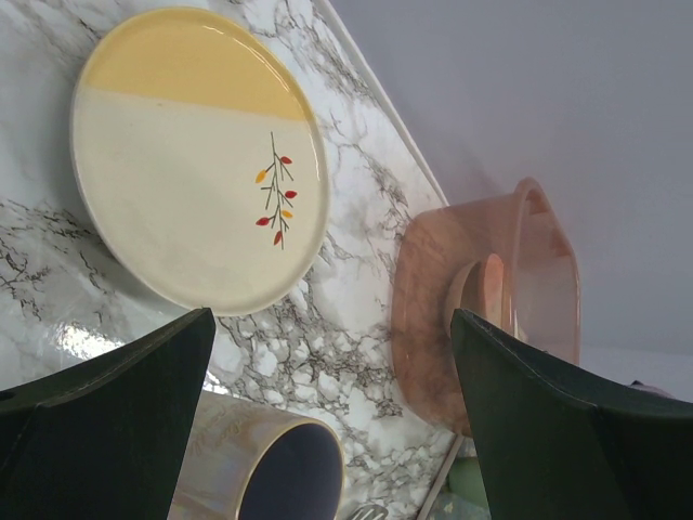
In camera coordinates, the spot at 103,503 has a depth of 84 millimetres.
In camera coordinates, the spot at 218,339 has a depth of 330 millimetres.
In camera coordinates, the spot at 641,250 has a depth of 670 millimetres.
In camera coordinates, the spot at 364,88 has a depth of 504 millimetres.
